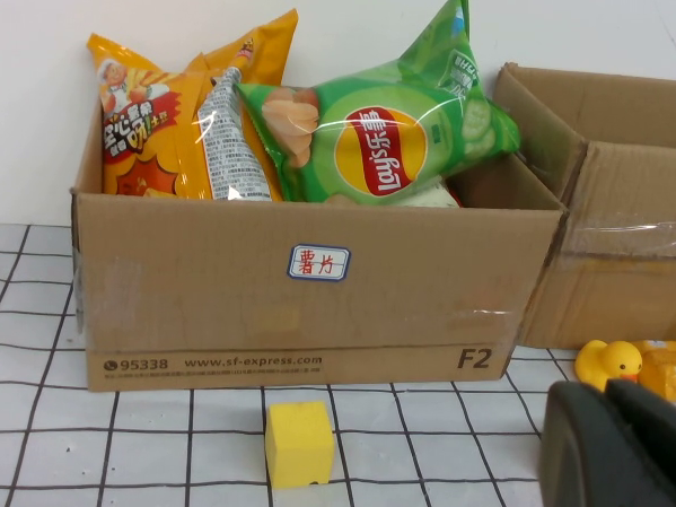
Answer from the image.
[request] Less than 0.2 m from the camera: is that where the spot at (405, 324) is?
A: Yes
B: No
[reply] B
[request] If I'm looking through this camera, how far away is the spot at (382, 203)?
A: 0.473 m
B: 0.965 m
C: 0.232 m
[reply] A
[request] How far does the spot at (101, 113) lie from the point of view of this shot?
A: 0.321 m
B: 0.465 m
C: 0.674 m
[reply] B
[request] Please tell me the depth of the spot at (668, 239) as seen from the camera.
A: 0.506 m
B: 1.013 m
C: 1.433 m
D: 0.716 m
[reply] A
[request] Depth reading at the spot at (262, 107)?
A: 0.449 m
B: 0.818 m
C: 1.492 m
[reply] A
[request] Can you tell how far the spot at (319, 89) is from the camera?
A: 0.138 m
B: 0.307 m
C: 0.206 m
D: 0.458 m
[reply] D
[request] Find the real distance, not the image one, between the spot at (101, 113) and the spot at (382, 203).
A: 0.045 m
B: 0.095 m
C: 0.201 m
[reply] C
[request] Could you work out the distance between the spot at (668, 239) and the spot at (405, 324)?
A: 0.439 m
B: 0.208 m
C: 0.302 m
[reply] B
